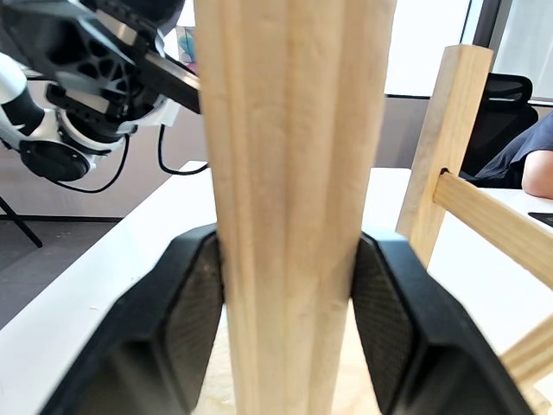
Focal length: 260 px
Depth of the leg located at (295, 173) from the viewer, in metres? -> In camera coordinates, the leg located at (295, 173) has a depth of 0.068 metres.
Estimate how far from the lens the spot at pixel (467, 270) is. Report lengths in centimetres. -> The camera is separated from the spot at pixel (467, 270) by 36.2 centimetres.
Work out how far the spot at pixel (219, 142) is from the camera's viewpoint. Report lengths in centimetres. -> Relative to the camera, the spot at pixel (219, 142) sits at a depth of 6.9 centimetres.
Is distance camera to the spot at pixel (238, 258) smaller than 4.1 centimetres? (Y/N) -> N
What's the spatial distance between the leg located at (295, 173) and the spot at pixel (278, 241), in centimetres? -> distance from the leg located at (295, 173) to the spot at pixel (278, 241) is roughly 2.0 centimetres
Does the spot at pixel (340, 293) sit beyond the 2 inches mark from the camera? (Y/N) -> Y
